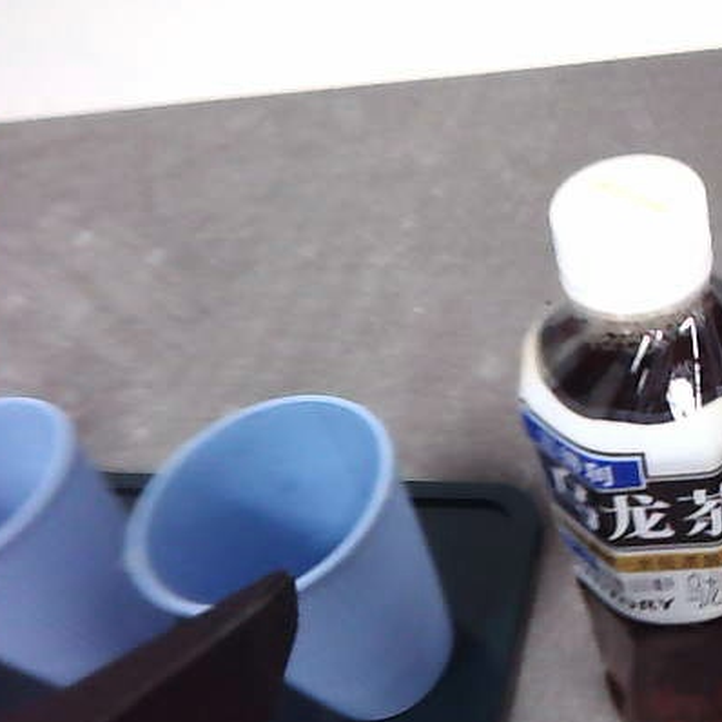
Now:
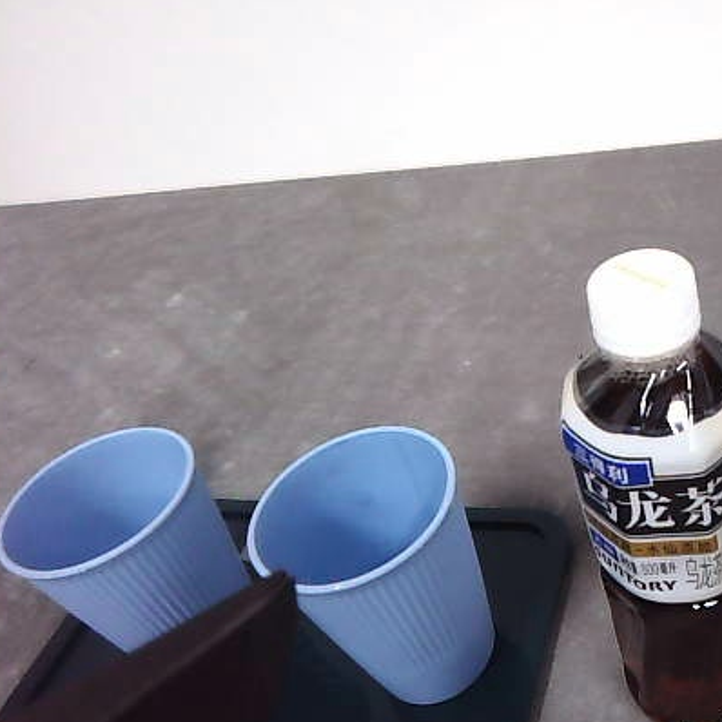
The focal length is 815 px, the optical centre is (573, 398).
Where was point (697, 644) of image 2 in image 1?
[697, 665]
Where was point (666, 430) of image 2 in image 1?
[665, 415]
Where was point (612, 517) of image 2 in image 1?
[591, 525]
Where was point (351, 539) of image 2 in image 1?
[272, 531]
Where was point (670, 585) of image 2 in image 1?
[666, 603]
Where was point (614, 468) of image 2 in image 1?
[593, 467]
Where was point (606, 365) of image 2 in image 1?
[581, 324]
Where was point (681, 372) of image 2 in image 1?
[684, 334]
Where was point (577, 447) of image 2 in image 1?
[543, 435]
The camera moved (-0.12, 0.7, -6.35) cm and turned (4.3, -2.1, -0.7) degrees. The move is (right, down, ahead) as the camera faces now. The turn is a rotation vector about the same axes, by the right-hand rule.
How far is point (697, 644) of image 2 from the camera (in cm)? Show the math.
Same point in image 1: (697, 665)
Lens distortion: small
Corrected for the turn = (697, 665) rotated by (-4.3, 2.1, 0.7) degrees = (728, 738)
Parallax in y = 738 - 644 = 94 px
Pixels from centre = 738 - 398 = 340 px
Depth = (focal length × move down - pixels from centre × move ahead) / parallax = (815 × 0.7 - 340 × (-6.35)) / 94 = (570.5 - (-2159)) / 94 = 2729.5 / 94 = 29.0 cm
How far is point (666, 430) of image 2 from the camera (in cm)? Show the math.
Same point in image 1: (665, 415)
Lens distortion: small
Corrected for the turn = (665, 415) rotated by (-4.3, 2.1, 0.7) degrees = (695, 478)
Parallax in y = 478 - 430 = 48 px
Pixels from centre = 478 - 398 = 80 px
Depth = (focal length × move down - pixels from centre × move ahead) / parallax = (815 × 0.7 - 80 × (-6.35)) / 48 = (570.5 - (-508)) / 48 = 1078.5 / 48 = 22.5 cm
